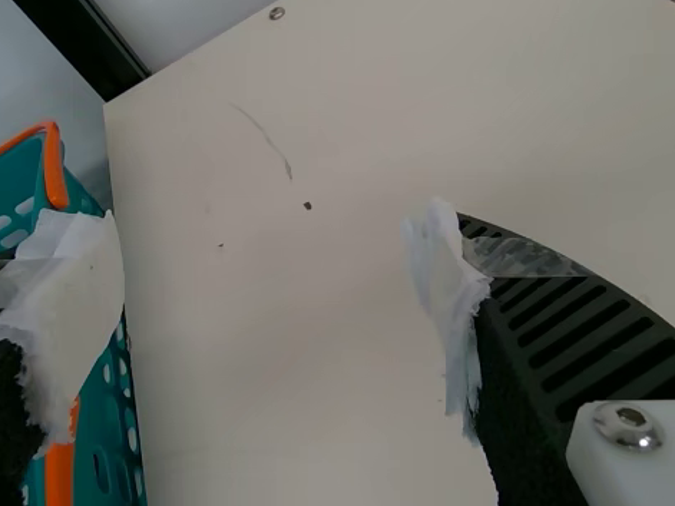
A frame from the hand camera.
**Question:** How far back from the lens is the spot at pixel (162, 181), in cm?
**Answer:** Close to 38.5 cm.

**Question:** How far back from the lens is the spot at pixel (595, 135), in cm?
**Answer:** Close to 28.9 cm.

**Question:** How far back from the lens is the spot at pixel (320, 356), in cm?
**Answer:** Close to 27.6 cm.

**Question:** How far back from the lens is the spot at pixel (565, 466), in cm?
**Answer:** Close to 6.9 cm.

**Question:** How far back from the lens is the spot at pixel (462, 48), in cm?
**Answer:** Close to 35.4 cm.

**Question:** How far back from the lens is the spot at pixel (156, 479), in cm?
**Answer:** Close to 27.0 cm.

